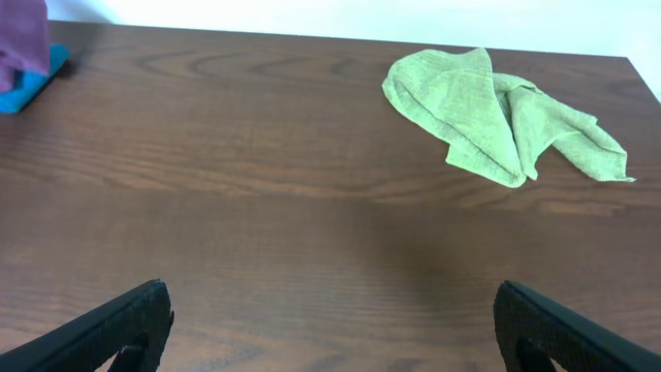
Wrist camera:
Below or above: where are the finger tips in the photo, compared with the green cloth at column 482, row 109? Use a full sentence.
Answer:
The finger tips appear below the green cloth at column 482, row 109 in the photo.
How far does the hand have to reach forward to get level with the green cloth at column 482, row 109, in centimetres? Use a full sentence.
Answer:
Moving straight along its axis, the tool tip reaches the level of the green cloth at column 482, row 109 after 38.9 cm.
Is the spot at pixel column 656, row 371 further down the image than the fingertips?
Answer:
Yes.
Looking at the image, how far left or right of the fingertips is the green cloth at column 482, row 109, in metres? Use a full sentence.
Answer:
Measured left/right from the fingertips, the green cloth at column 482, row 109 sits 0.210 m right.
